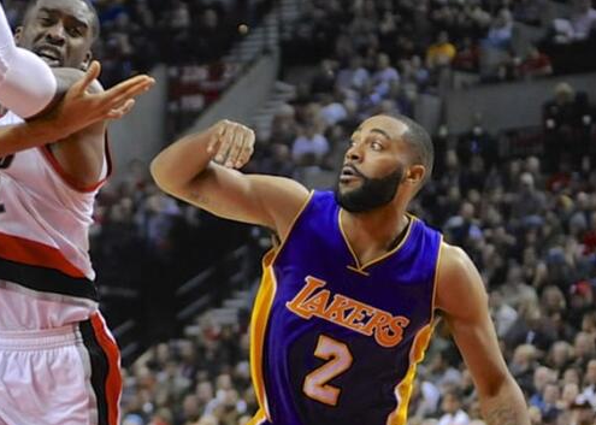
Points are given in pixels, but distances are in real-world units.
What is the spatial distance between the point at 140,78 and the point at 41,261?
844mm

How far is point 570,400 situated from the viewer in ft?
49.5

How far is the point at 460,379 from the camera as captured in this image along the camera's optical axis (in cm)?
1719

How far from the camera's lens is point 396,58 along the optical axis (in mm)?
25849

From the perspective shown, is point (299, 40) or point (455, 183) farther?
point (299, 40)

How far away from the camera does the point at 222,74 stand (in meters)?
27.2

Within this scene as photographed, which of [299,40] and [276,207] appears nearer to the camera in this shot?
[276,207]

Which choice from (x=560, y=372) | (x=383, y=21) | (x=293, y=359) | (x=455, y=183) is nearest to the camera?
(x=293, y=359)

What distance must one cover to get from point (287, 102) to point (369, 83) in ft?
5.04

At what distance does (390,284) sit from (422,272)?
0.11m

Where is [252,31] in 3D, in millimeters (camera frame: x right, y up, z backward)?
(-629, 2472, -28385)

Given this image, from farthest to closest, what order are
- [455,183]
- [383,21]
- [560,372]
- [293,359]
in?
[383,21] > [455,183] > [560,372] > [293,359]

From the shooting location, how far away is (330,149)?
23.0 meters

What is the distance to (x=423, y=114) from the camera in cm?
2406

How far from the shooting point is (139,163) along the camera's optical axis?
24888 mm

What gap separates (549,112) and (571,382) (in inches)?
290

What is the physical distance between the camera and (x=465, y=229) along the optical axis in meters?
20.1

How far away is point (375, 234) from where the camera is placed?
6.70 metres

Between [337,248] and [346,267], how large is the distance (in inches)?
3.0

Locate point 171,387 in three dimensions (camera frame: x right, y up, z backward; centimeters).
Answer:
(-121, -167, -1970)

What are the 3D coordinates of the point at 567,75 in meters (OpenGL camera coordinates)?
(3.08, 1.57, -23.88)

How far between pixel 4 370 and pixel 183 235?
16.8 metres
